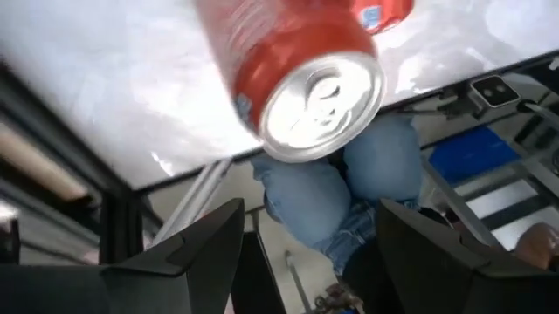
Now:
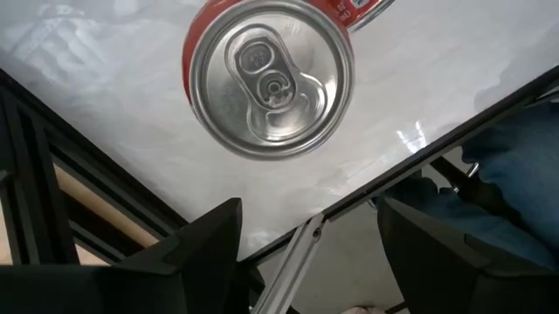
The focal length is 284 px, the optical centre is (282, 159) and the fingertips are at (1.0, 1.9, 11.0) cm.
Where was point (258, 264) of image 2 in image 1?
[150, 193]
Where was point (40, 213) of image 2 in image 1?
out of view
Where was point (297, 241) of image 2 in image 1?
[205, 179]
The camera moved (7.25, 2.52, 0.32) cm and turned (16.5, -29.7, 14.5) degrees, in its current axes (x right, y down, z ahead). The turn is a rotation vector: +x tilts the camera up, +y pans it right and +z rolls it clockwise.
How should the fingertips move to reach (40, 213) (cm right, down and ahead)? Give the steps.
Match in image 1: out of view, so can't triangulate
Depth ≈ 16.0 cm
Right of the camera ≈ -13.8 cm
Down from the camera ≈ 3.1 cm
From the fingertips = (right, down, depth) − fingertips = (-13.8, 3.1, 16.0) − (1.0, 1.9, 11.0) = (-14.8, 1.2, 5.0) cm
Between the fingers? no
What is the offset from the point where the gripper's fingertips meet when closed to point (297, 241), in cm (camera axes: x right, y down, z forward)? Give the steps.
Match in image 1: (205, 179)
Lens distortion: small
Corrected for the turn = (205, 179) rotated by (-16.5, 29.7, -14.5) degrees = (375, 267)
Parallax in x = 375 − 297 = 78 px
Pixels from centre = 375 − 282 = 93 px
Depth = (focal length × move right − pixels from centre × move ahead) / parallax = (284 × 7.25 − 93 × 0.32) / 78 = (2059 − 29.76) / 78 = 2029.24 / 78 = 26.0 cm
Right of the camera = (x − centre x) × depth / focal length = (297 − 282) × 26.0 / 284 = 1.4 cm
Down from the camera = (y − centre y) × depth / focal length = (241 − 159) × 26.0 / 284 = 7.5 cm
From the fingertips = (right, down, depth) − fingertips = (1.4, 7.5, 26.0) − (1.0, 1.9, 11.0) = (0.4, 5.6, 15.0) cm
Between the fingers? no
